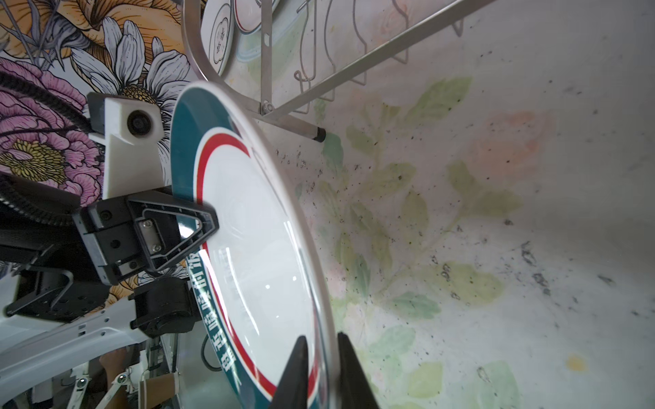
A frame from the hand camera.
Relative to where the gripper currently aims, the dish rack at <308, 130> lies 1 inch to the left and 2 inches up.
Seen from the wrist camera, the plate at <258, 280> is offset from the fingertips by 2 inches to the left.
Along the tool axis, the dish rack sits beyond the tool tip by 8 inches.
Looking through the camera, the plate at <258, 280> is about 6 inches away.
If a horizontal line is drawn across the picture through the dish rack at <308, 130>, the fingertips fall below it.
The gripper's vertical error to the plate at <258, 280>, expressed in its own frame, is 1 inch down.
